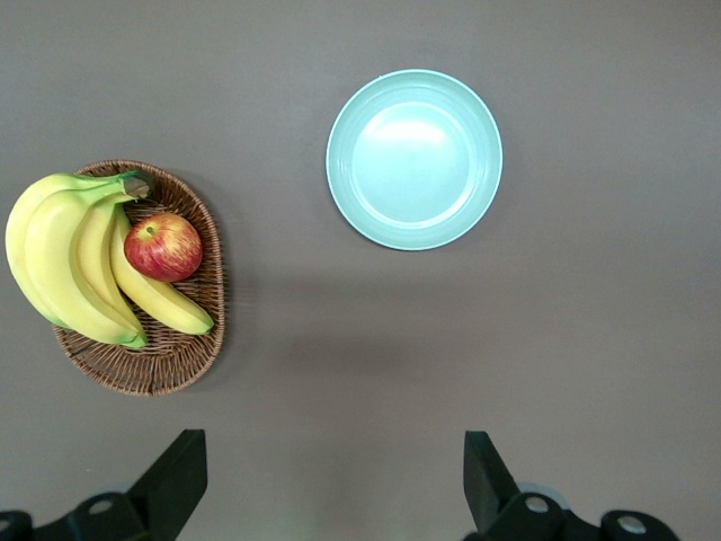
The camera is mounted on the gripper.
Laying a cloth over one half of the frame, right or left, which half leaves the part of the brown wicker basket at column 174, row 360 covered? Return JSON. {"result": "left"}
From which side should air be blown at the red-yellow apple at column 163, row 247 to move it toward the photo's middle, right or left? Return JSON. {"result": "left"}
To centre the brown wicker basket at column 174, row 360 in the shot, which way should the camera pan, right or left? Return JSON. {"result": "left"}
Would the plate at column 414, row 157 fit inside a box that only just holds the red-yellow apple at column 163, row 247? Return JSON. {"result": "no"}
If a gripper carried one of them right in front of its camera, which would leave less of the scene visible, the plate at column 414, row 157 or the red-yellow apple at column 163, row 247? Return JSON. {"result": "the plate"}
If this photo were printed on thin paper and viewed from the printed side, on which side would the red-yellow apple at column 163, row 247 be: left or right? Return JSON. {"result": "left"}
